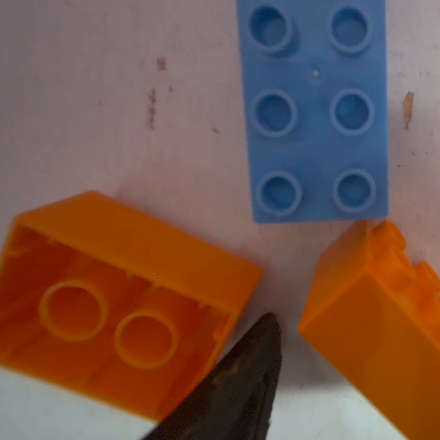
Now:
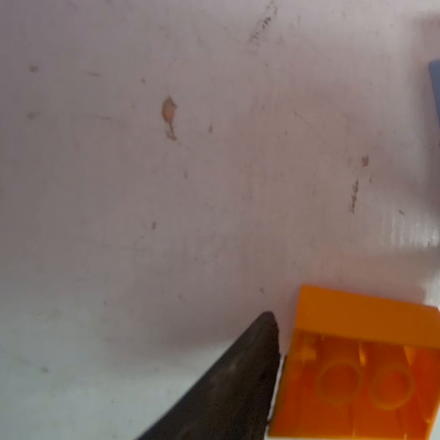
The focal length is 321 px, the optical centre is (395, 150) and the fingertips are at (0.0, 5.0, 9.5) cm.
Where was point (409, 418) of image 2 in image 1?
[165, 388]
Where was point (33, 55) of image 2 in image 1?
out of view
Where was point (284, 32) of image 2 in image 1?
out of view
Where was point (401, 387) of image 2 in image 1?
[160, 343]
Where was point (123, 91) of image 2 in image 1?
out of view
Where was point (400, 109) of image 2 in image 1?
out of view
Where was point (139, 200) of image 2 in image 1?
out of view
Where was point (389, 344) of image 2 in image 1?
[142, 278]
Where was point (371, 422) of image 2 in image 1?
[113, 378]
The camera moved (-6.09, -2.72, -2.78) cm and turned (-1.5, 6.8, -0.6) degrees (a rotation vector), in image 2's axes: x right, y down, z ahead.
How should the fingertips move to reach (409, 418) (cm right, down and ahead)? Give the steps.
Same point in image 1: (165, 388)
Lens distortion: small
Without the rotation = (165, 388) rotated by (1.5, -6.8, 0.6) degrees = (104, 395)
Parallax in x = 104 − 409 = -305 px
Pixels from centre = 104 − 395 = -291 px
Depth = (focal length × move right − pixels from centre × move ahead) / parallax = (321 × (-6.09) − (-291) × (-2.78)) / (-305) = (-1954.89 − 808.98) / (-305) = -2763.87 / (-305) = 9.1 cm
Right of the camera ≈ 0.4 cm
Down from the camera ≈ 7.1 cm
From the fingertips = (right, down, depth) − fingertips = (0.4, 7.1, 9.1) − (0.0, 5.0, 9.5) = (0.4, 2.1, -0.4) cm
Is that point where the fingertips would close? maybe
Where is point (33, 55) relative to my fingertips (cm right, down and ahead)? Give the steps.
Same point in image 1: out of view, so can't triangulate
Estimated depth ≈ 8.1 cm
Right of the camera ≈ -9.1 cm
Down from the camera ≈ -2.2 cm
From the fingertips = (right, down, depth) − fingertips = (-9.1, -2.2, 8.1) − (0.0, 5.0, 9.5) = (-9.1, -7.2, -1.4) cm
Is that point where the fingertips would close? no
